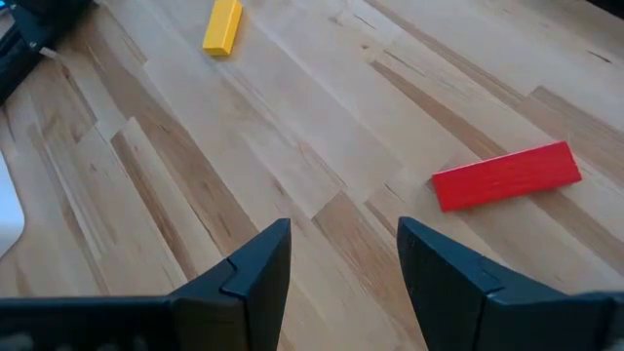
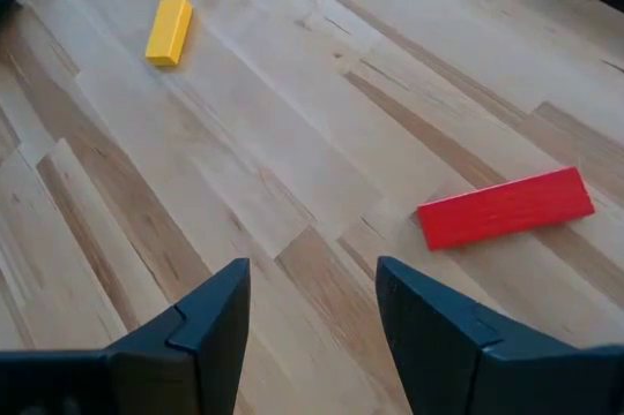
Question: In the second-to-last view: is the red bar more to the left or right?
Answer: Right.

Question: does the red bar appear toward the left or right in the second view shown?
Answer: Right.

